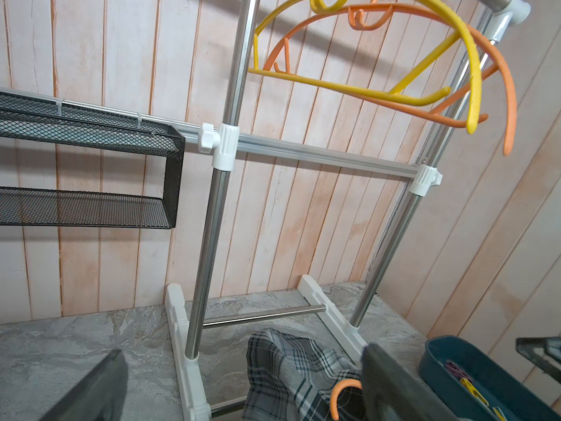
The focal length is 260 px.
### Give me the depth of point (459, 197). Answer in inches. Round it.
30

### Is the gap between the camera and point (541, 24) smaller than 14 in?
no

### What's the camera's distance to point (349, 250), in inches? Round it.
33

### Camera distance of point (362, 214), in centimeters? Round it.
80

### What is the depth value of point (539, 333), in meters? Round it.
0.63

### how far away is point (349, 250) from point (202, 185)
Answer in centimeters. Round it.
51

